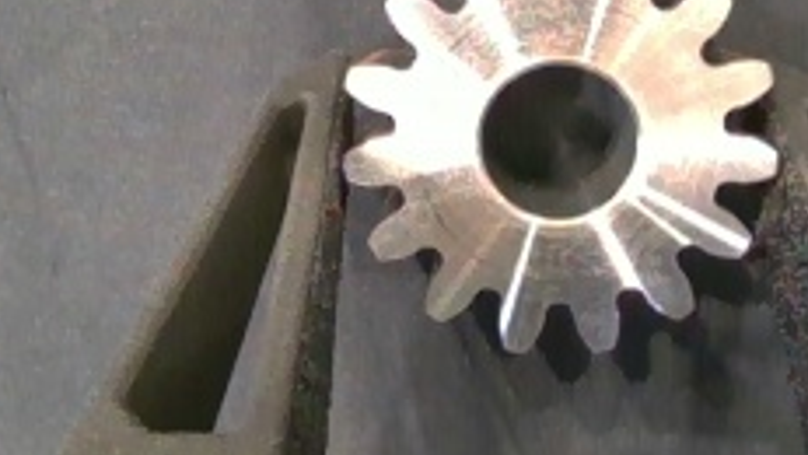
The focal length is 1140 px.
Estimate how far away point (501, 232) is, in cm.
11.6
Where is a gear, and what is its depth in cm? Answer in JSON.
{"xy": [557, 155], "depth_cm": 12.4}
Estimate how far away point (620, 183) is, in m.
0.12
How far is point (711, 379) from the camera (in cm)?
13.6
